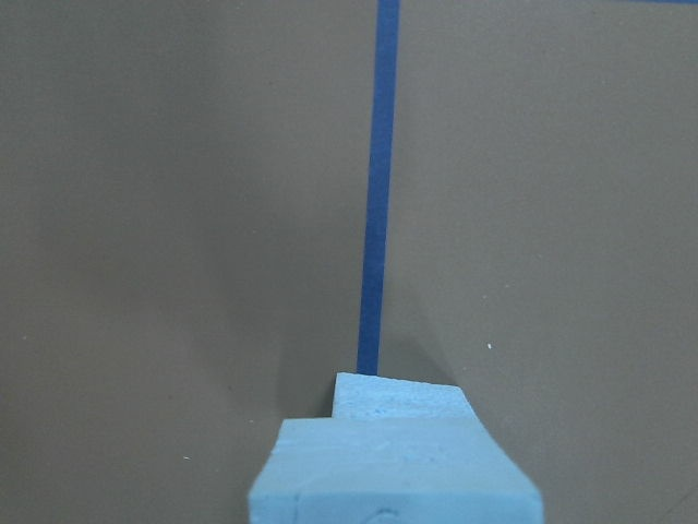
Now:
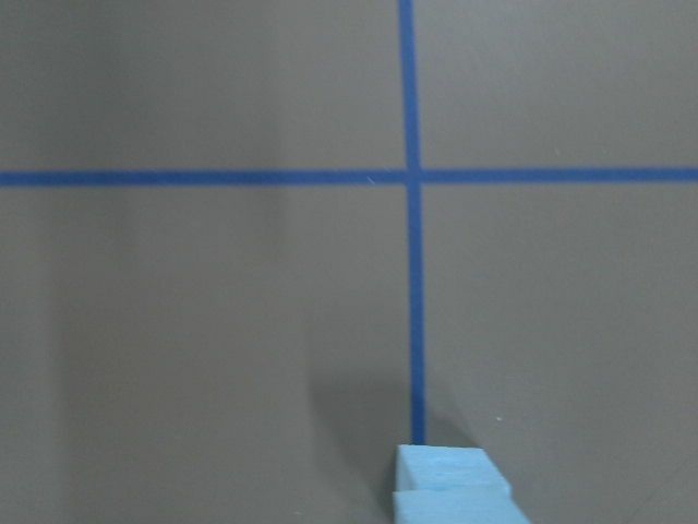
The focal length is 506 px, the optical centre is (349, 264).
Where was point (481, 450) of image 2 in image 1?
[458, 389]
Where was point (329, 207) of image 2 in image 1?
[256, 17]
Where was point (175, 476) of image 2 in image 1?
[25, 391]
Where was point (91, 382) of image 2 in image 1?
out of view
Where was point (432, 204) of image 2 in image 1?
[409, 19]
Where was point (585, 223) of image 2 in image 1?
[640, 62]
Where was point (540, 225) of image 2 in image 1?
[571, 61]
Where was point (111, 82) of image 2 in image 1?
out of view
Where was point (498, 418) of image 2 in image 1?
[488, 346]
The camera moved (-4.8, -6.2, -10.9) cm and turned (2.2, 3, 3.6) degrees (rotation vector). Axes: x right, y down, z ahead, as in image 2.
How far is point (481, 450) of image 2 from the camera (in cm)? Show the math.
Same point in image 1: (458, 389)
Lens distortion: small
Without the rotation = (458, 389) rotated by (-2.2, -3, -3.6) degrees = (440, 402)
Shift in y = 402 − 450 = -48 px
Pixels from centre = 402 − 264 = 138 px
Depth = (focal length × move down − pixels from centre × move ahead) / shift = (506 × (-6.2) − 138 × (-10.9)) / (-48) = (-3137.2 − (-1504.2)) / (-48) = -1633 / (-48) = 34.0 cm
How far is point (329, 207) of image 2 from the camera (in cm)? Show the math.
Same point in image 1: (256, 17)
Lens distortion: small
Without the rotation = (256, 17) rotated by (-2.2, -3, -3.6) degrees = (216, 45)
Shift in y = 45 − 207 = -162 px
Pixels from centre = 45 − 264 = -219 px
Depth = (focal length × move down − pixels from centre × move ahead) / shift = (506 × (-6.2) − (-219) × (-10.9)) / (-162) = (-3137.2 − 2387.1) / (-162) = -5524.3 / (-162) = 34.1 cm
